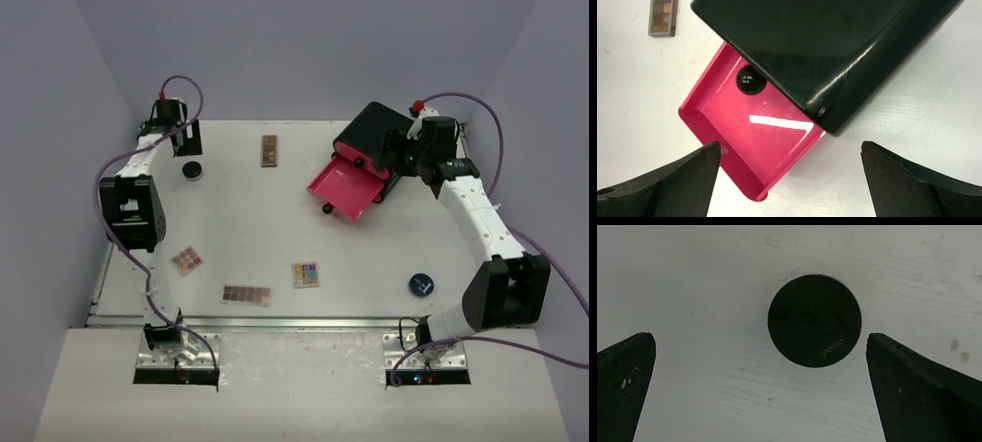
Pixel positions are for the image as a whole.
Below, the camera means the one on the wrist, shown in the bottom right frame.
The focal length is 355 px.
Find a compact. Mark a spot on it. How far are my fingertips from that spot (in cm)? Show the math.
Where the fingertips would meet: at (759, 340), depth ≈ 14.9 cm
Compact: at (814, 320), depth ≈ 21.6 cm
Ahead = object depth - fingertip depth = 21.6 - 14.9 = 6.7 cm
Right of the fingertips ≈ 3.1 cm
Down from the fingertips ≈ -0.5 cm
Straight-line distance = √(ahead² + right² + down²) = √(6.7² + 3.1² + (-0.5)²) = 7.4 cm
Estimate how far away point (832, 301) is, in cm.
21.3
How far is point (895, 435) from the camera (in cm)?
11.6
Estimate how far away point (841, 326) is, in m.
0.214
